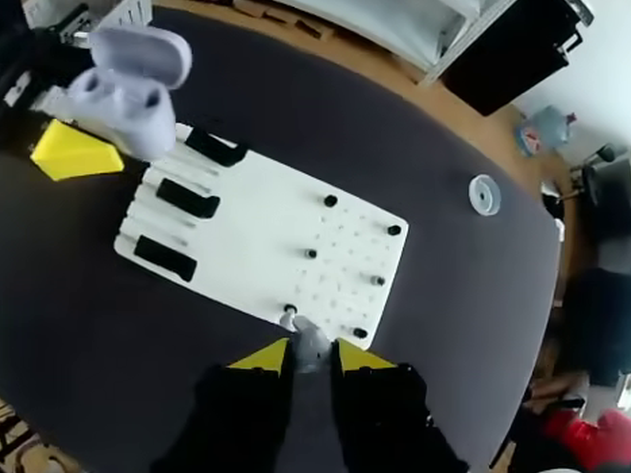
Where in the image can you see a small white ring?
[484, 192]

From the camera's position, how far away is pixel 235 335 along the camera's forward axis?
0.271 meters

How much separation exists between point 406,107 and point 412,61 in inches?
44.97

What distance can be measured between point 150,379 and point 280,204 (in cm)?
23.8

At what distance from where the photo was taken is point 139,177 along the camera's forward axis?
26.5cm

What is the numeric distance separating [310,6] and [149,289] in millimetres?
1454

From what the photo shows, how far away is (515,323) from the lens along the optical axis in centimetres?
36.7

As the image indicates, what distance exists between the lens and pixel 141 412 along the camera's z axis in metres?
0.229

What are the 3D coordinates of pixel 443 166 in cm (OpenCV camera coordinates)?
(17.8, -9.8, 36.3)

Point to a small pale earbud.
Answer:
(308, 352)

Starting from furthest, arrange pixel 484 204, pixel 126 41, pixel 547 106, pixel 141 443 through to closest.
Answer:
pixel 547 106
pixel 484 204
pixel 141 443
pixel 126 41

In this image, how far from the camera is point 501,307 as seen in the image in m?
0.362

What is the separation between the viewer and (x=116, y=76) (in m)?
0.076

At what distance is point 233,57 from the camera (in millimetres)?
310

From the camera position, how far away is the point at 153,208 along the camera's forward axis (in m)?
0.261

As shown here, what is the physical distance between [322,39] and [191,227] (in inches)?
55.04

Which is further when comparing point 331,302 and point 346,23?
point 346,23

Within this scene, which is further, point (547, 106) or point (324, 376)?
point (547, 106)

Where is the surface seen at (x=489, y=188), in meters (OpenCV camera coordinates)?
(0.269, -0.075, 0.379)
